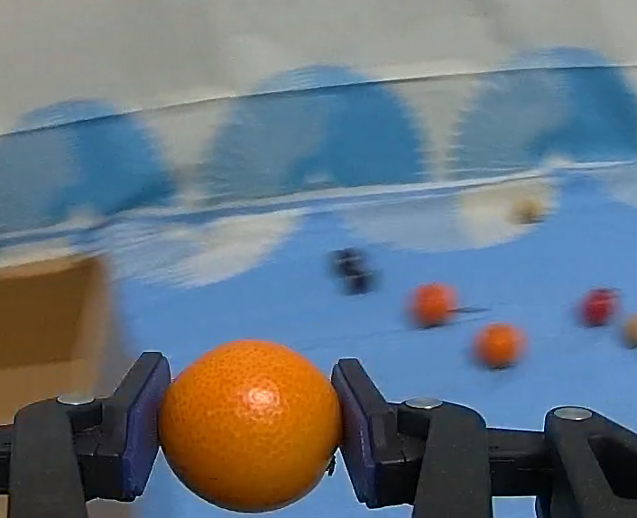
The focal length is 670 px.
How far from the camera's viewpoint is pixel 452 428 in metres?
0.095

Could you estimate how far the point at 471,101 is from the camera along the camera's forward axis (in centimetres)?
78.0

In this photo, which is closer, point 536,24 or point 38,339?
point 38,339

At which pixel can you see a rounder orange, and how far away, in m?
(248, 424), 0.115 m

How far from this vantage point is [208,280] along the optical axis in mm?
713

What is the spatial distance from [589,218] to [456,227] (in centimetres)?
15.1

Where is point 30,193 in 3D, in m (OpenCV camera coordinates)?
(-0.363, -0.080, 0.798)

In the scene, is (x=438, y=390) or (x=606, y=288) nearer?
(x=438, y=390)

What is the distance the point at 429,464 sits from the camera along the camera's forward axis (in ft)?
0.276

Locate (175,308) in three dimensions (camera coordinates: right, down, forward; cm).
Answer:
(-14.5, 5.1, 68.1)

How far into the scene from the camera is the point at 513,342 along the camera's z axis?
1.777 feet

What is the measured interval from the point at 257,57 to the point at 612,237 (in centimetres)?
44.6

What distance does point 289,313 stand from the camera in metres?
0.652

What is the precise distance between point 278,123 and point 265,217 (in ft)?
0.369

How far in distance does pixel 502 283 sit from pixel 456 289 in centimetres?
4.6

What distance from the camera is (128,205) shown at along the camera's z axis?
2.669 feet

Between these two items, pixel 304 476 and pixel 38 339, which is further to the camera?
pixel 38 339

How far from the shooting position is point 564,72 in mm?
762
